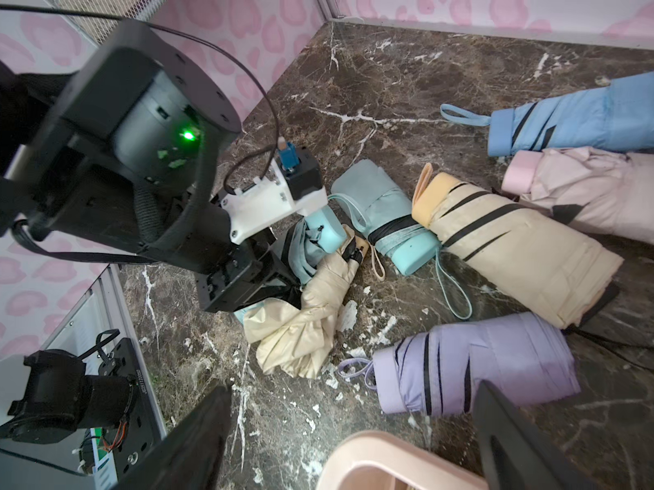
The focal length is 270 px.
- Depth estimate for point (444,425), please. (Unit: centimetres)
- about 24.6 cm
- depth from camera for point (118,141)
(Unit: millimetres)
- about 149 mm
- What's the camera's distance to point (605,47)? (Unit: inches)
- about 12.3 in
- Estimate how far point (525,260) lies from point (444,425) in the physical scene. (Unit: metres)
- about 0.155 m
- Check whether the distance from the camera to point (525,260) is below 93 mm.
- no
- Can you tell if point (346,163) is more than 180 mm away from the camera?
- yes
